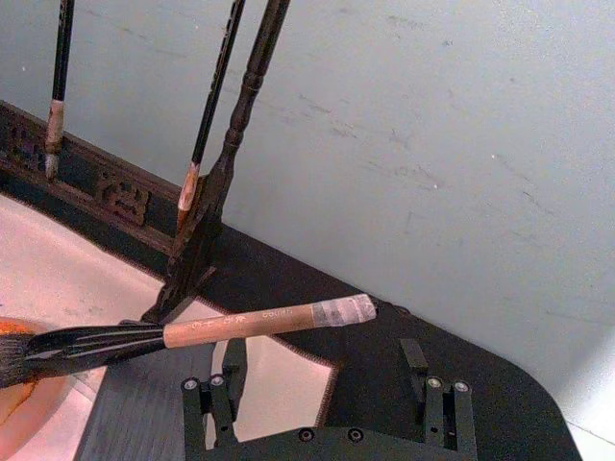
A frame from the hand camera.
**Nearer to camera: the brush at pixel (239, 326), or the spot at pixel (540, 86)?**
It's the brush at pixel (239, 326).

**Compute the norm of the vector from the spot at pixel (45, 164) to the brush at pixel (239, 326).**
approx 23.1 centimeters

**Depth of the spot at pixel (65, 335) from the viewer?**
The depth is 20.0 centimeters.

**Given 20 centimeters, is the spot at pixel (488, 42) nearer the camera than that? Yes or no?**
No.

